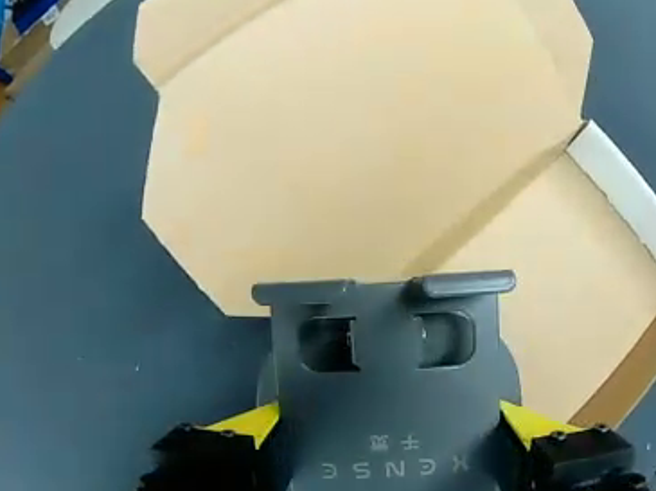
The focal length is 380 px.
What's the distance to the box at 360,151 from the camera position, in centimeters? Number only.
16.2
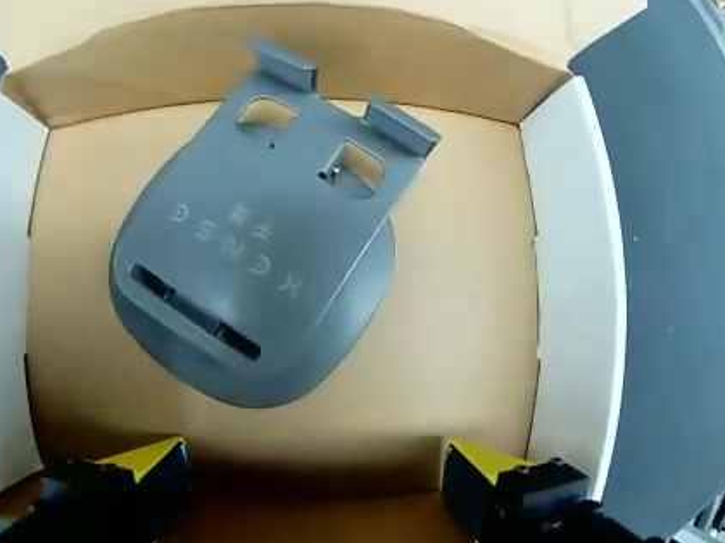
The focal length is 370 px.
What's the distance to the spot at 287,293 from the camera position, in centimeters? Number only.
8.1
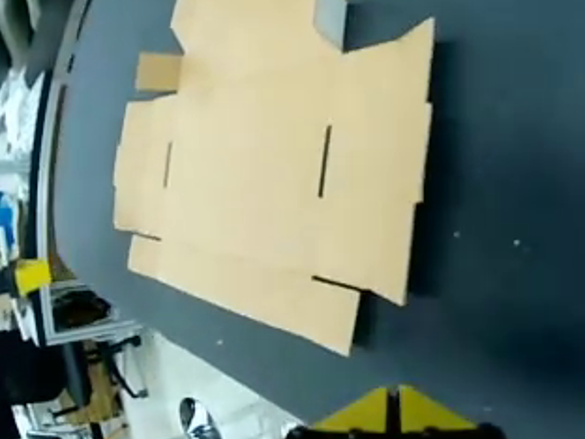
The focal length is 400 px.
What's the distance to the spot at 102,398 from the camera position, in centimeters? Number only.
249.1
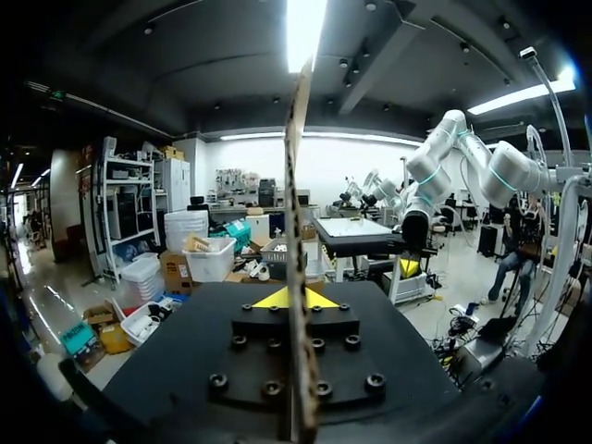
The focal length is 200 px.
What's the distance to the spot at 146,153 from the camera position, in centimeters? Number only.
273.7
